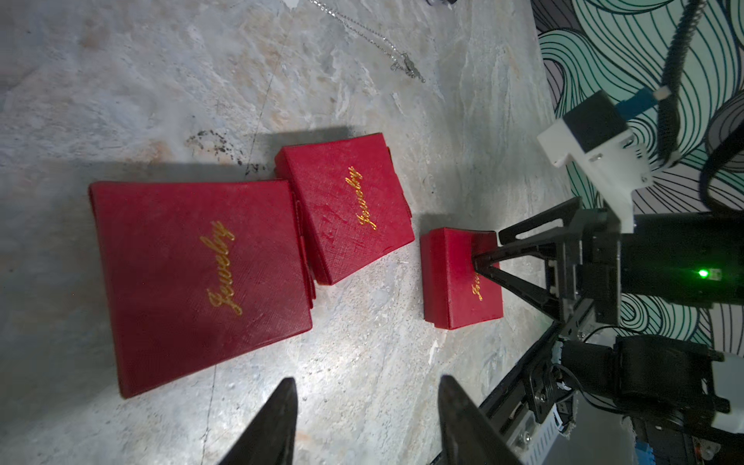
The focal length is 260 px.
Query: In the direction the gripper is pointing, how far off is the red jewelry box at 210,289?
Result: 40 mm.
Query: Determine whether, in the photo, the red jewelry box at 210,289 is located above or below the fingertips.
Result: Above.
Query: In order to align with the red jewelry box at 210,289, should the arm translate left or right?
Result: Left.
